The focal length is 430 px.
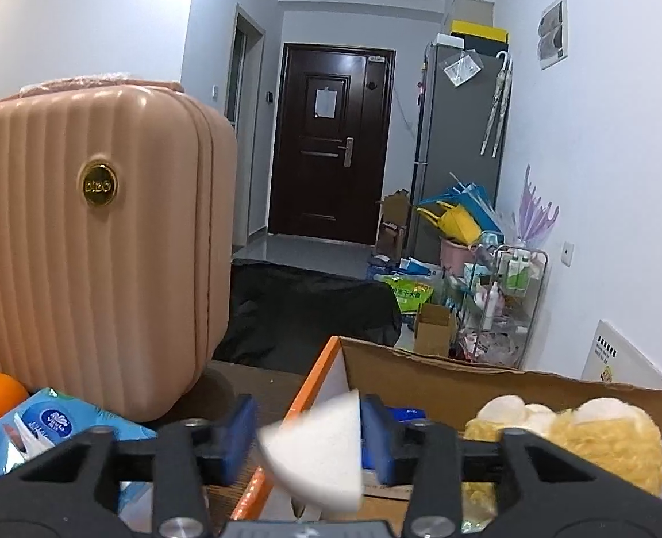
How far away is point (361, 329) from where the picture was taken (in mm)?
1039

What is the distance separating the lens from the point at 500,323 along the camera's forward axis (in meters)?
1.842

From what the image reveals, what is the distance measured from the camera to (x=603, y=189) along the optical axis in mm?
1274

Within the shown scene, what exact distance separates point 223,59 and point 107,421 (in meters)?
3.179

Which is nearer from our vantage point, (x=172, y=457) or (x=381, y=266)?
(x=172, y=457)

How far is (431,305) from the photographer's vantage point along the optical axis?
2.249 metres

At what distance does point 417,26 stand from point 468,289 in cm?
317.4

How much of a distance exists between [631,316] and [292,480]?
4.172 ft

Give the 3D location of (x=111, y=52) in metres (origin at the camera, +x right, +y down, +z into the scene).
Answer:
(-1.359, -1.403, 2.223)

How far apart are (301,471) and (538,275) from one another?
1.844m

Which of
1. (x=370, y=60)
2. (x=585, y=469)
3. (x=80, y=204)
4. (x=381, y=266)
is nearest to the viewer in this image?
(x=585, y=469)

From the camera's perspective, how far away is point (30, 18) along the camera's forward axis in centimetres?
217.6

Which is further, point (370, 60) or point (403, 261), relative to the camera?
point (370, 60)

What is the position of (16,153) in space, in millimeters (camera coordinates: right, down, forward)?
(-204, -80, 219)

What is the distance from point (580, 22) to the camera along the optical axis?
1.372m

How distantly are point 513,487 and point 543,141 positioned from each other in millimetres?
2193

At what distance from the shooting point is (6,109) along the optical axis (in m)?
0.214

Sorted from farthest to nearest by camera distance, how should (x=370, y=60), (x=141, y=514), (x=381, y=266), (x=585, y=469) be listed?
(x=370, y=60) → (x=381, y=266) → (x=141, y=514) → (x=585, y=469)

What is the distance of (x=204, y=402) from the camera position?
1.089 feet

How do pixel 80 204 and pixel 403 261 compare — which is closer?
pixel 80 204

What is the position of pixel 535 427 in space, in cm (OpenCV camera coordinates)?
(8.7, 6.5, 15.7)

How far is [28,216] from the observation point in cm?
23.0

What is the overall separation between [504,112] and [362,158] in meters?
2.057
